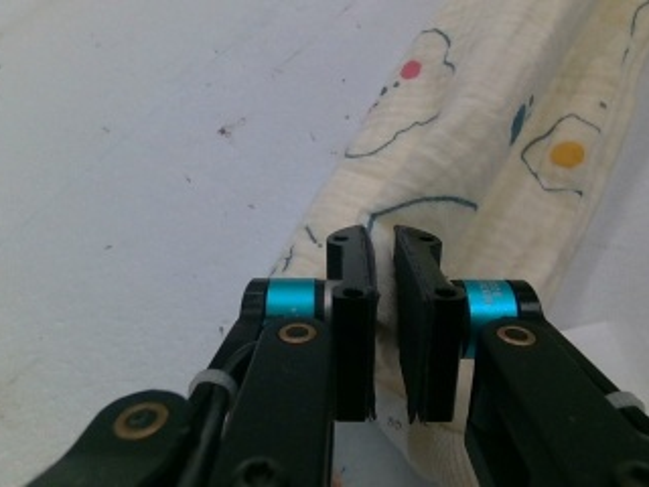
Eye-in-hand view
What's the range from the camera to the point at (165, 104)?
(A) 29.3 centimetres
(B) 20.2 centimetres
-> (B)
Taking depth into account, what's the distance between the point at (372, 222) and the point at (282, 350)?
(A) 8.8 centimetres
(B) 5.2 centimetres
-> (B)
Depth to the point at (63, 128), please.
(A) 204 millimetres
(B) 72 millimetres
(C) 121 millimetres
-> (A)
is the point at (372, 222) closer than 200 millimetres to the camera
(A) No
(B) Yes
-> (B)
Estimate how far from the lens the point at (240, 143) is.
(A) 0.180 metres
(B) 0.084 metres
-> (A)
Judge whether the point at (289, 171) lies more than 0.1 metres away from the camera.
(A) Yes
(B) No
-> (A)
